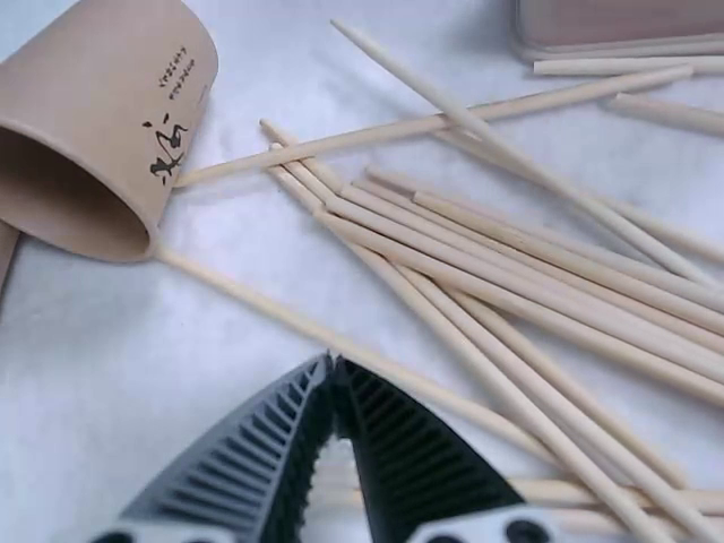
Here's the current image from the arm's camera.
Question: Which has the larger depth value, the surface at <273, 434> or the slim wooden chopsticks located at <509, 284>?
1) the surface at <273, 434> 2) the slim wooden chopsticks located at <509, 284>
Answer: 2

